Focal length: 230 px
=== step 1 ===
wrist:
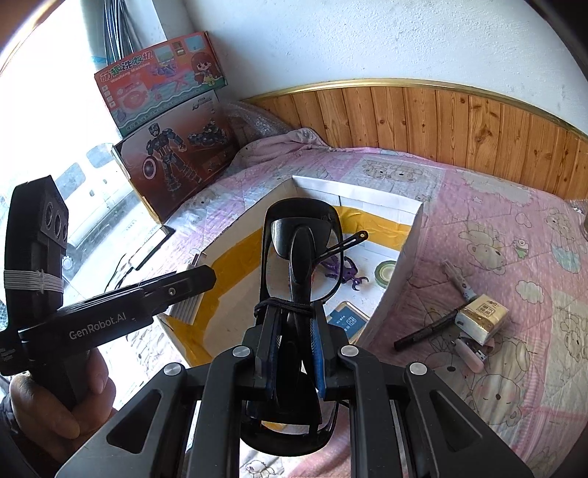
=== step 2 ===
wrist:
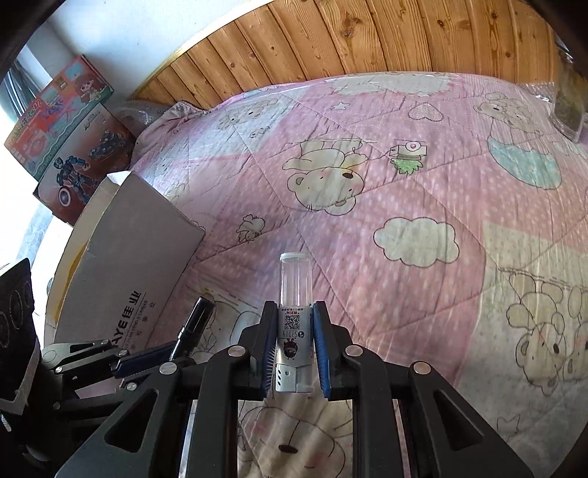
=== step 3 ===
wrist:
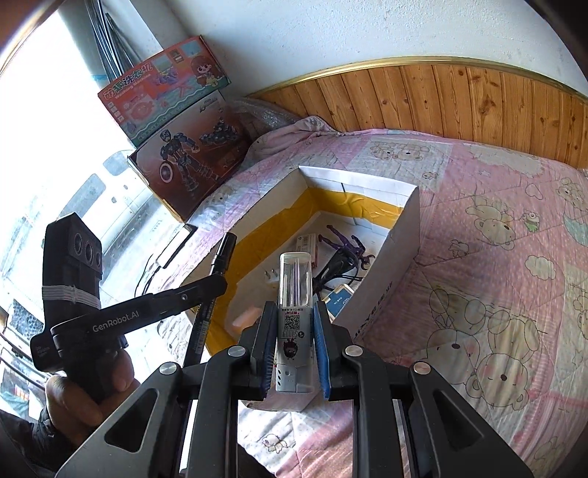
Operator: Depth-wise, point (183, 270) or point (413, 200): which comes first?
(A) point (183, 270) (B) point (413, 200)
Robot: (B)
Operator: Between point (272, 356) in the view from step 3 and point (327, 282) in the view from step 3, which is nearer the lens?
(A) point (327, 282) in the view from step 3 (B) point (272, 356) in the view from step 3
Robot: (B)
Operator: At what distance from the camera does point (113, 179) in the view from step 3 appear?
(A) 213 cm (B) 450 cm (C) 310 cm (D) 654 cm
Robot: (C)
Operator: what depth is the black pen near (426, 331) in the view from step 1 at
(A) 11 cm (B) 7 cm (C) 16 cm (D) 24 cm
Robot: (D)
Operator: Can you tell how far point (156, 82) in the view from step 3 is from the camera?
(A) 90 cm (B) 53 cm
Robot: (B)
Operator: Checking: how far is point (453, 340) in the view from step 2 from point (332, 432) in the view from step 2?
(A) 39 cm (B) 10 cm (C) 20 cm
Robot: (B)
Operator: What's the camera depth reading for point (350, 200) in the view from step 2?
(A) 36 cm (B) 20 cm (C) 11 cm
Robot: (B)
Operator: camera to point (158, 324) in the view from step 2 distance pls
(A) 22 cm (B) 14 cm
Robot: (A)
